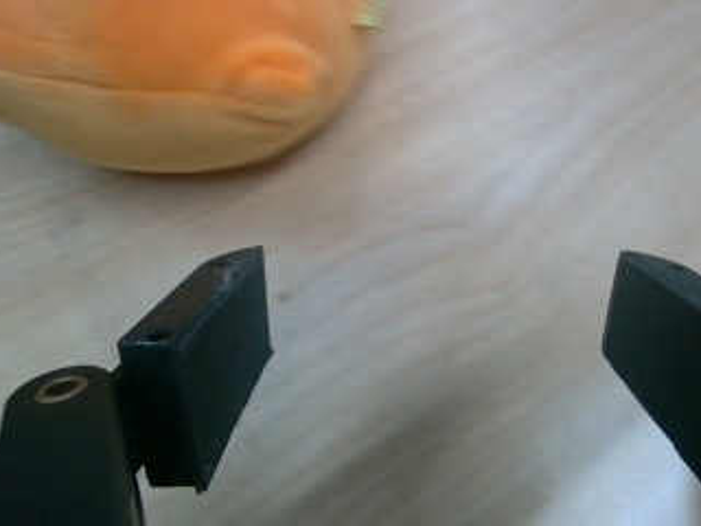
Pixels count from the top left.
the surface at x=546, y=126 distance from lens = 171 mm
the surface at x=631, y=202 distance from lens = 154 mm
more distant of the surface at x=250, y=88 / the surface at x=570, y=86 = The surface at x=570, y=86
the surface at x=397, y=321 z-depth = 150 mm
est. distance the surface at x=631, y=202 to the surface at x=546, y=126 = 42 mm
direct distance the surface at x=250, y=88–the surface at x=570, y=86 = 121 mm
